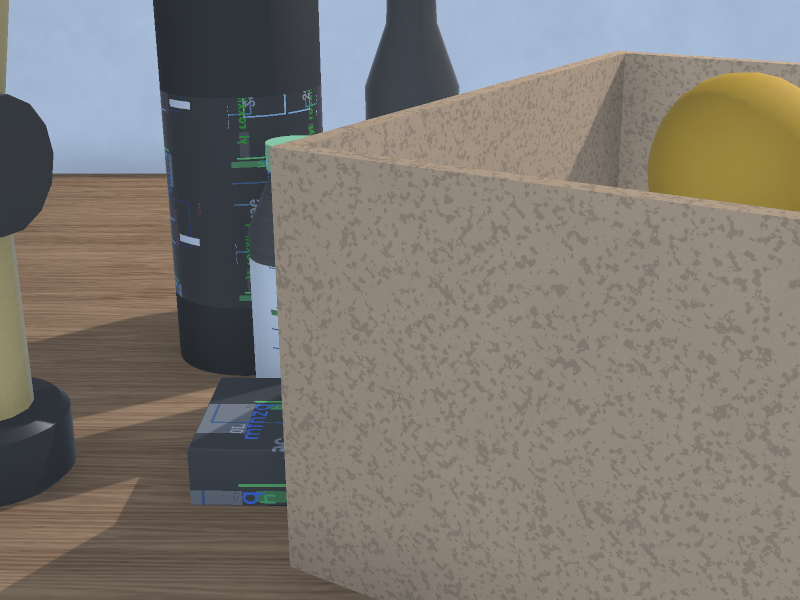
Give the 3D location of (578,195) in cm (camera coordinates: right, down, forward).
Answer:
(5.3, -3.1, 34.5)

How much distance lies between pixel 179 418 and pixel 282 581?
165 millimetres

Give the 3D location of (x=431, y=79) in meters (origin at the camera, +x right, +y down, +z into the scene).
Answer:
(0.019, -0.135, 0.710)

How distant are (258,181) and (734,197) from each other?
251 mm

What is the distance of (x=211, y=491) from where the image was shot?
1.665ft

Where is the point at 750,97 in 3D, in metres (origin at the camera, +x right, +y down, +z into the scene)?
(0.147, -0.085, 0.486)

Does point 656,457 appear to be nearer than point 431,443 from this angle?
Yes

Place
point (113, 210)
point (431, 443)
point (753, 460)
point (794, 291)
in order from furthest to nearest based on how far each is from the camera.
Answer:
point (113, 210) → point (431, 443) → point (753, 460) → point (794, 291)

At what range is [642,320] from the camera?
1.132 ft

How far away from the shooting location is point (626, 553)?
0.37m

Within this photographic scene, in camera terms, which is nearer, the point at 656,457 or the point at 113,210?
the point at 656,457

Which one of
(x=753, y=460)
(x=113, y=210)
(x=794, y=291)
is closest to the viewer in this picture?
(x=794, y=291)

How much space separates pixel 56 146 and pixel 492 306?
2.808 feet

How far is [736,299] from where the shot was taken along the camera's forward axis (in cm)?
32.7

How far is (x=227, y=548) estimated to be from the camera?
477mm

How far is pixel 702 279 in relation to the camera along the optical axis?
33.1 cm

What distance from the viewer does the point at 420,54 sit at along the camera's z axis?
70.8cm

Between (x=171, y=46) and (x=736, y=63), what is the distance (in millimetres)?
293

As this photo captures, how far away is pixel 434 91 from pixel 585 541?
393 millimetres

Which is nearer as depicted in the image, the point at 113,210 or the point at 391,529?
the point at 391,529

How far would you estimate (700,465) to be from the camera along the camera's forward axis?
34.8 centimetres

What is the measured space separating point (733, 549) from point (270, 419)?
0.790 ft

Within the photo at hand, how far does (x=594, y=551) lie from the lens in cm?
37.8
